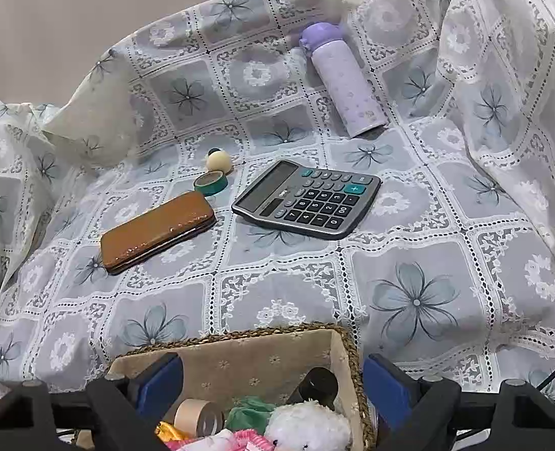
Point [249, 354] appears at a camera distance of 12.3 inches.
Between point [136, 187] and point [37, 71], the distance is 13.8 inches.
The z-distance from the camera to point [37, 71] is 24.1 inches.
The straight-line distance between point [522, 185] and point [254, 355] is 13.1 inches.
